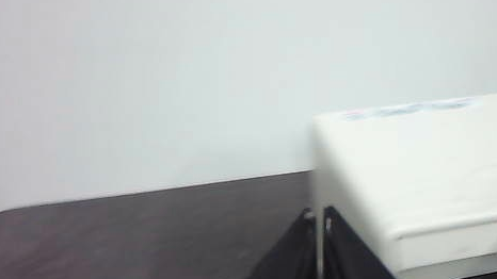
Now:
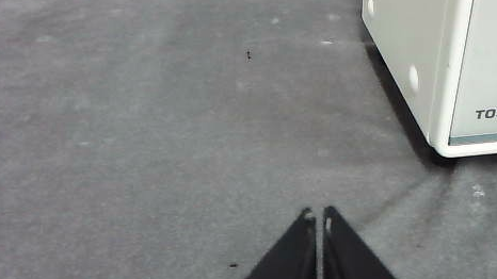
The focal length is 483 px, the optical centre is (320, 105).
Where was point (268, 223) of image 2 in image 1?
out of view
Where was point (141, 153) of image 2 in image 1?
out of view
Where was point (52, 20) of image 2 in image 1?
[39, 268]
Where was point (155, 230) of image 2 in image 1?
out of view
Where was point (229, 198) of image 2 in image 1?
out of view
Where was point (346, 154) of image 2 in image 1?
out of view
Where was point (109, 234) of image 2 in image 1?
out of view
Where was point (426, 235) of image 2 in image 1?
out of view
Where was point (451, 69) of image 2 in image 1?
out of view
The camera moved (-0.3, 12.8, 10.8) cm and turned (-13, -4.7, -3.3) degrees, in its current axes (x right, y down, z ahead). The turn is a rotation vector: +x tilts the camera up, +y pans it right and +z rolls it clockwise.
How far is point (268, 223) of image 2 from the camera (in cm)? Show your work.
Same point in image 1: out of view, so can't triangulate
Depth by eye ≈ 27.4 cm
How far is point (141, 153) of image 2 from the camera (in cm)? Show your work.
Same point in image 1: out of view, so can't triangulate
Depth by eye ≈ 32.7 cm
